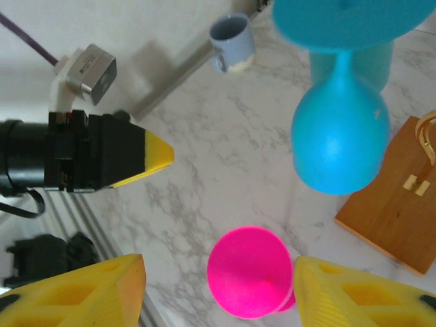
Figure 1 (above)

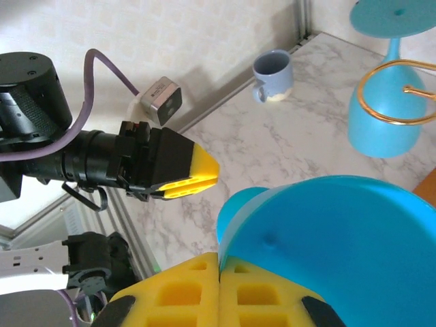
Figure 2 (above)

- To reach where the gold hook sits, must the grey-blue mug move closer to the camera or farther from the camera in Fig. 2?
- Closer
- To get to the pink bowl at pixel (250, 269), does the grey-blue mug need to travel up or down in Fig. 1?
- Down
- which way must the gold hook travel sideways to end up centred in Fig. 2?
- Left
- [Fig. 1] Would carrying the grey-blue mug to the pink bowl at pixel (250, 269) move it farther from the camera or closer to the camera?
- Closer
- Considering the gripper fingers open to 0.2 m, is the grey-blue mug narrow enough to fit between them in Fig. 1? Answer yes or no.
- Yes
